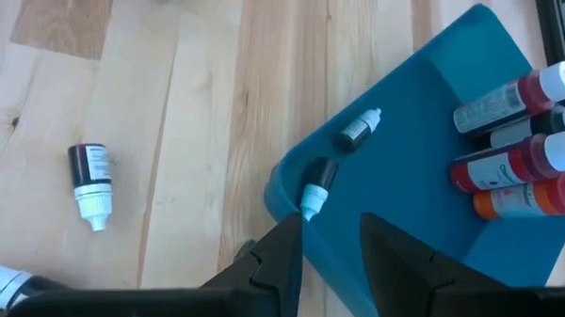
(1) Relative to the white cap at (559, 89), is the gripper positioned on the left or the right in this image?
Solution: left
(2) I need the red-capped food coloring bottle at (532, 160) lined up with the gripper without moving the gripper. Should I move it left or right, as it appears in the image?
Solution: left
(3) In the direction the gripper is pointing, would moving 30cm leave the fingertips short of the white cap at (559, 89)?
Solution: no
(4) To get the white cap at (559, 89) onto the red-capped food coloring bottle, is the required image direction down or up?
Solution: down
